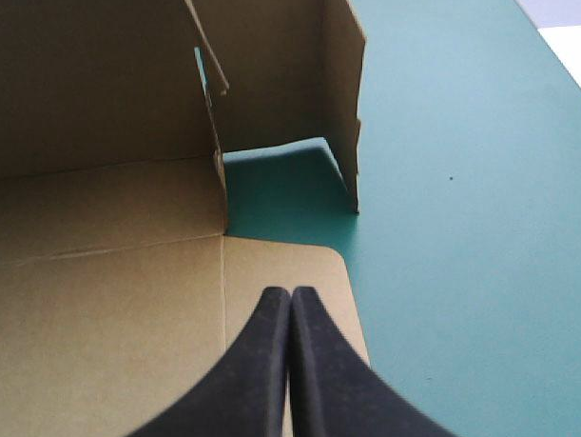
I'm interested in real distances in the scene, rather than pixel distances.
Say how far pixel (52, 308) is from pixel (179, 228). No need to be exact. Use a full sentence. The actual distance between pixel (52, 308) and pixel (179, 228) is close to 108 millimetres.
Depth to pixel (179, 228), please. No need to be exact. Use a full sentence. The camera is separated from pixel (179, 228) by 388 millimetres.
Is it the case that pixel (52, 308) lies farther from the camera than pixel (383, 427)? Yes.
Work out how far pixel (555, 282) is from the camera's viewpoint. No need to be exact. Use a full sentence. From the lens, pixel (555, 282) is about 355 millimetres away.
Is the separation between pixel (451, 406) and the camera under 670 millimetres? Yes.
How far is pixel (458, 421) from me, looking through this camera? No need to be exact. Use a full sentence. The range from the camera to pixel (458, 421) is 297 millimetres.
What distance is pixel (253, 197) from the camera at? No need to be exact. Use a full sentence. The camera sees pixel (253, 197) at a depth of 422 millimetres.
